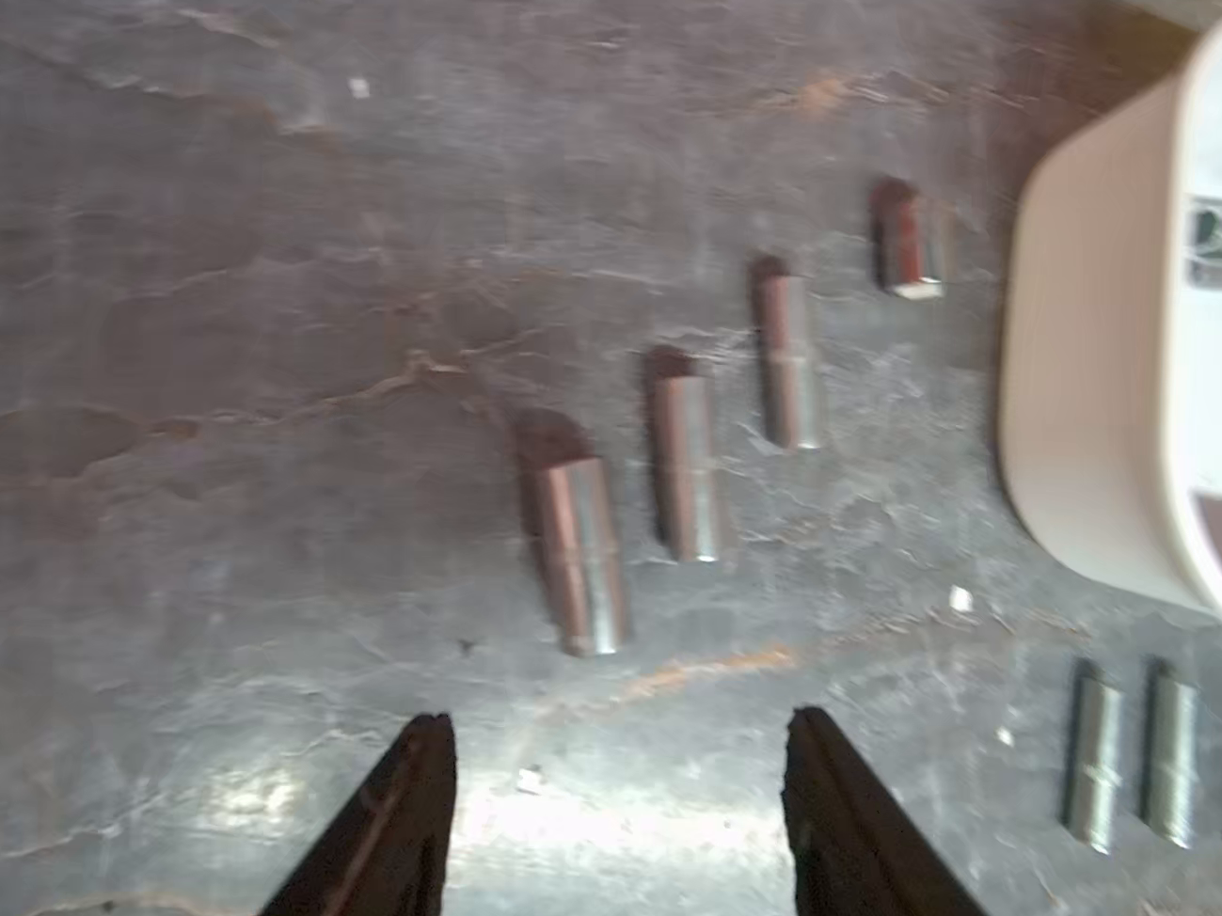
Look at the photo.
(1) I'd like the distance from the camera to the long silver socket near (583, 577).
[1] 58.0 cm
[2] 30.6 cm
[3] 16.1 cm
Solution: 3
(2) Tell me how wide the long silver socket near (583, 577) is. Use cm.
Solution: 1.9 cm
